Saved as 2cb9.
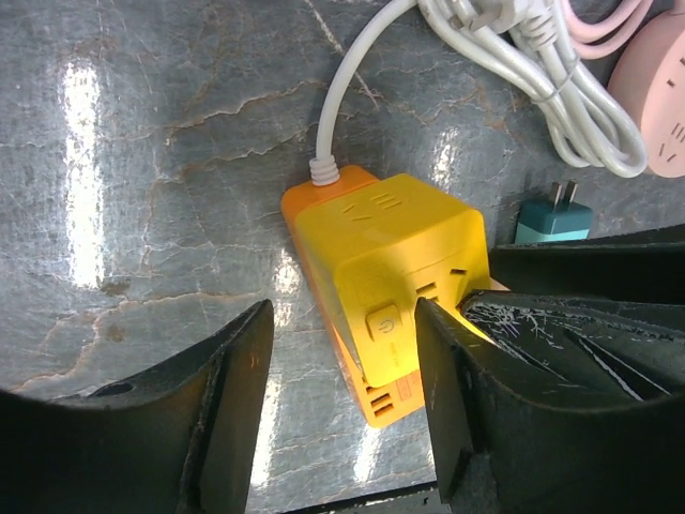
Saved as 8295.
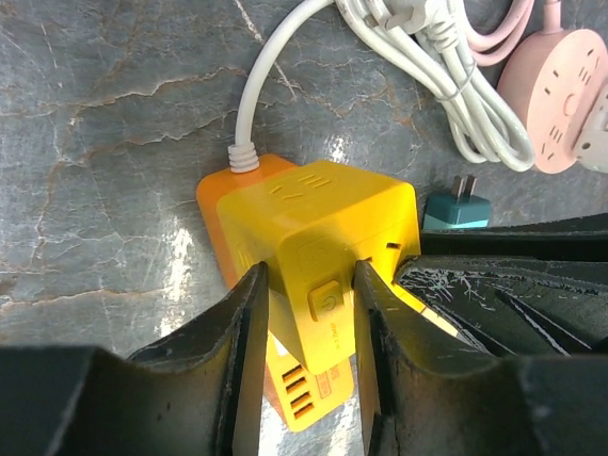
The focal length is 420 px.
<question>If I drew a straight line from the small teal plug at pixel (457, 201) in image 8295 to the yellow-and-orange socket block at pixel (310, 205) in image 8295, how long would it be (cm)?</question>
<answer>Roughly 16.1 cm</answer>
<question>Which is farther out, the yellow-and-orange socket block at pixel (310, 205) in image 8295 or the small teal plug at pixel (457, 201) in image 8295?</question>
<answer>The small teal plug</answer>
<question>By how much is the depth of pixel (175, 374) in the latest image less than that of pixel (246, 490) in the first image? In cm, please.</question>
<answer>6.3 cm</answer>
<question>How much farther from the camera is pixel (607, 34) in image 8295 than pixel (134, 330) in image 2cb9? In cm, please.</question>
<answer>12.1 cm</answer>
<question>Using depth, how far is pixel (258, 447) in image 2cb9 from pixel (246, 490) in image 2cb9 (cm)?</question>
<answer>Roughly 17.7 cm</answer>
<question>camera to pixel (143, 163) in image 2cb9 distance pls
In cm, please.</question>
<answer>Roughly 18.5 cm</answer>
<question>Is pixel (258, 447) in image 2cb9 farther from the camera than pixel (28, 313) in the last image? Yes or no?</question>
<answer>Yes</answer>
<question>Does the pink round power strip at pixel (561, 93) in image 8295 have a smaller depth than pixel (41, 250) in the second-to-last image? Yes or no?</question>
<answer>No</answer>
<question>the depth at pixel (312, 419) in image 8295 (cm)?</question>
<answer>Roughly 25.2 cm</answer>
